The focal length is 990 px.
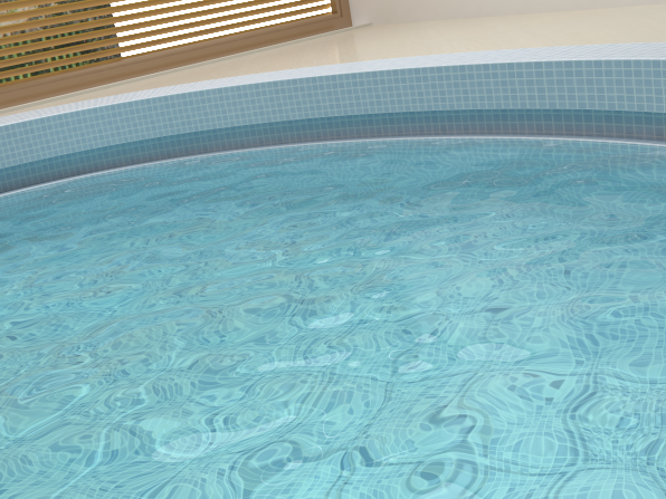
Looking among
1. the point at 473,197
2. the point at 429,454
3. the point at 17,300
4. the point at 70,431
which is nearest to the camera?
the point at 429,454

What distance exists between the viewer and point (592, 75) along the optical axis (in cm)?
386

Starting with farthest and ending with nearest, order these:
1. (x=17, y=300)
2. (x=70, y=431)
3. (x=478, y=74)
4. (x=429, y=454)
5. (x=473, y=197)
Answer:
(x=478, y=74) > (x=473, y=197) > (x=17, y=300) > (x=70, y=431) > (x=429, y=454)

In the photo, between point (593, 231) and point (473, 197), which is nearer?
point (593, 231)

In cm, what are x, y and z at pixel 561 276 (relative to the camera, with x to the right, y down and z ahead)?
(60, 7, 257)

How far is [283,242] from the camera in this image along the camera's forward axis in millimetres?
3285

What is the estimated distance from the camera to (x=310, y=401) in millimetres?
2108

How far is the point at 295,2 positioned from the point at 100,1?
69.2 inches

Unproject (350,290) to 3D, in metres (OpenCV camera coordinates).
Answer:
(0.05, 0.11, 2.73)

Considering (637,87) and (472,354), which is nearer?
(472,354)

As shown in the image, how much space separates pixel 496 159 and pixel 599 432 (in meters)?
2.27

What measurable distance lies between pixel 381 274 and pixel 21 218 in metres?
2.09

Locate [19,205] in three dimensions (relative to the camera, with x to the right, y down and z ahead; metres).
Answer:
(-1.43, -0.20, 4.54)

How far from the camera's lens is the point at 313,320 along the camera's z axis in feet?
8.38

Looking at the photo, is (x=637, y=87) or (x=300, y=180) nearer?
(x=637, y=87)

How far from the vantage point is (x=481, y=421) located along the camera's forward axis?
1.90m

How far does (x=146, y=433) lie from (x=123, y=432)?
58mm

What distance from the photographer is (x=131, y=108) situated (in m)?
4.91

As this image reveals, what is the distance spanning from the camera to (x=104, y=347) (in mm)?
2614

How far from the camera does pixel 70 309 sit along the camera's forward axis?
2.96 metres

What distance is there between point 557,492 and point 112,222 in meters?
2.67

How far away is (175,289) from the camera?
299 centimetres

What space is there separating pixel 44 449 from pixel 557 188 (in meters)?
1.99
